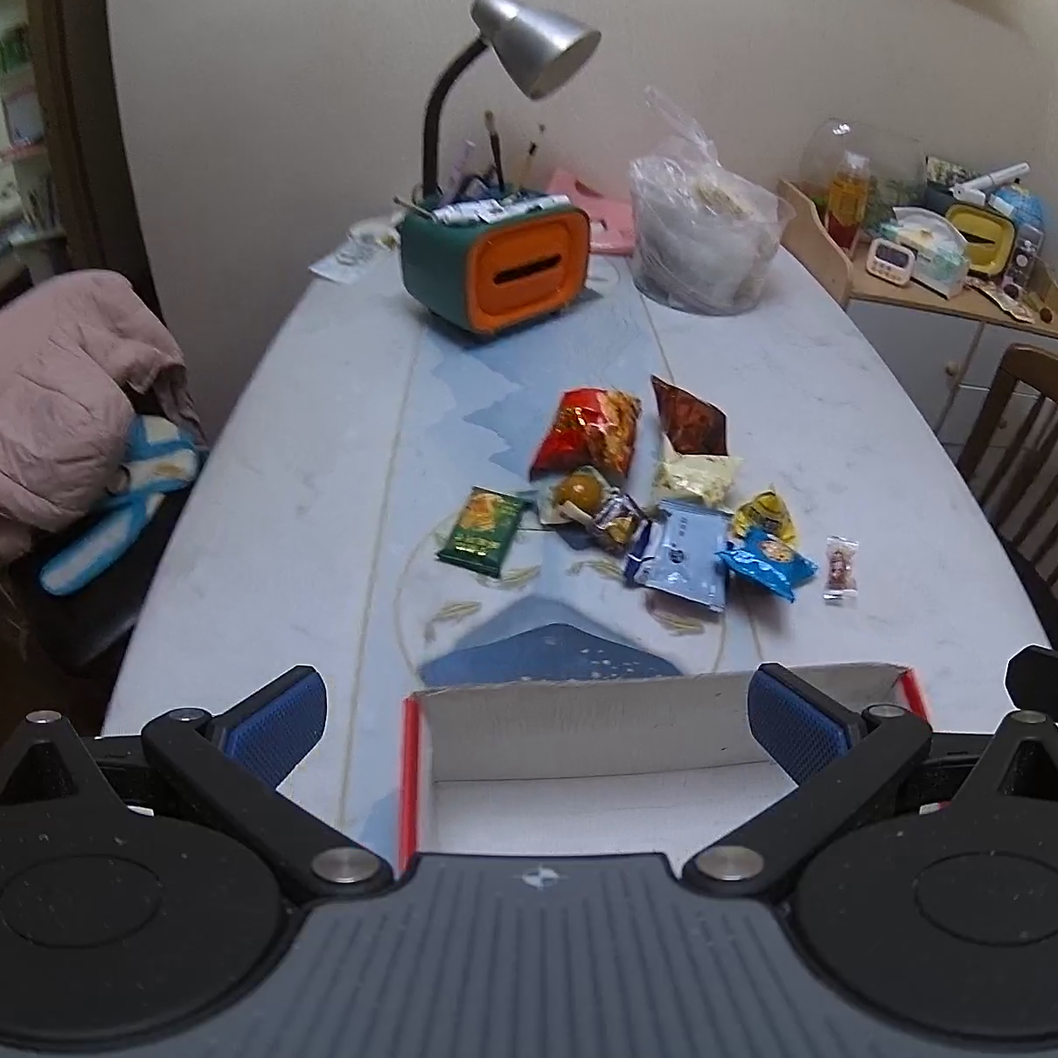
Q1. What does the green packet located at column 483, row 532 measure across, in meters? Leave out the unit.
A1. 0.051

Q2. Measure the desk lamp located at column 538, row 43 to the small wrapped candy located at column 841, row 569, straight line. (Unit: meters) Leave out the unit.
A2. 0.723

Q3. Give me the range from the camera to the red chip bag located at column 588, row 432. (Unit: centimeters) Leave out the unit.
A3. 55.5

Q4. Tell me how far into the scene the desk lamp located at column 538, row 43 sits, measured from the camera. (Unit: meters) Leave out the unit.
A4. 0.684

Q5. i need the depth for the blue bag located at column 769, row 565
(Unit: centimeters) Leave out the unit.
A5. 47.0

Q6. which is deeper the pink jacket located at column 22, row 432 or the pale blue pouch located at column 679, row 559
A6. pink jacket

